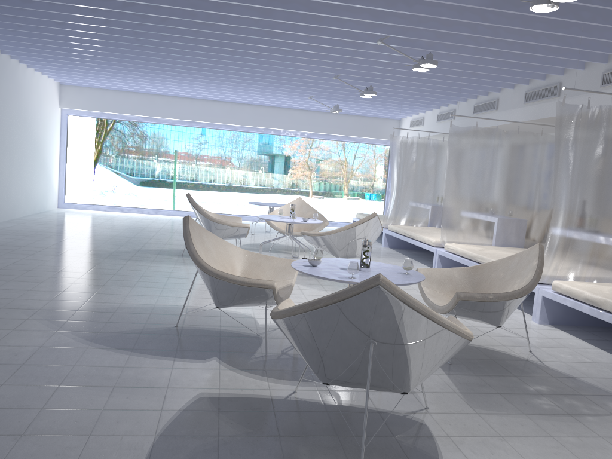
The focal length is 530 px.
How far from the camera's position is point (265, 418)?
7.72 ft

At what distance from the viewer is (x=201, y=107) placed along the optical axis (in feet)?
35.7

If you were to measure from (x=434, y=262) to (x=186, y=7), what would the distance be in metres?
4.12

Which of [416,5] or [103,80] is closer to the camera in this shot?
[416,5]

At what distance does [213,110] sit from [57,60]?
3.60 m

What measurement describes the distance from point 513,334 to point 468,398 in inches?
60.4

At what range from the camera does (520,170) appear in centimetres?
675

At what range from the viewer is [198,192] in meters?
12.8

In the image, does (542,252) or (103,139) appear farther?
(103,139)

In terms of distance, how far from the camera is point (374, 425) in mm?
2371

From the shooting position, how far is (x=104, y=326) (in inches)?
136

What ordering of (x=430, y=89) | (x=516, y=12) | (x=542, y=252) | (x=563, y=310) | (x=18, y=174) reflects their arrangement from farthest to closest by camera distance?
1. (x=18, y=174)
2. (x=430, y=89)
3. (x=563, y=310)
4. (x=516, y=12)
5. (x=542, y=252)

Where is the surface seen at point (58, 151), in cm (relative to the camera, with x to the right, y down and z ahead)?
(-495, -156, 1062)

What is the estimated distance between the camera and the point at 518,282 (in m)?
3.52

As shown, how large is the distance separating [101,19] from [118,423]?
15.4 feet

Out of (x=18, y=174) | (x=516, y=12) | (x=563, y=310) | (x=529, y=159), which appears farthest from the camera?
(x=18, y=174)

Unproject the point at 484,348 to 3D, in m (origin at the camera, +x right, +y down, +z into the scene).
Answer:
(1.24, 0.82, 3.68)

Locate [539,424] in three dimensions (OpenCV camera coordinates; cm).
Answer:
(111, 93, 253)

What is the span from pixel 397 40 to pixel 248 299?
3.42 meters

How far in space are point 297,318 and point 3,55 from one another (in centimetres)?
768

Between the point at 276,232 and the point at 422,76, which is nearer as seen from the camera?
the point at 422,76

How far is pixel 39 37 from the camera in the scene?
642 cm

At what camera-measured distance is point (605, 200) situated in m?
4.50
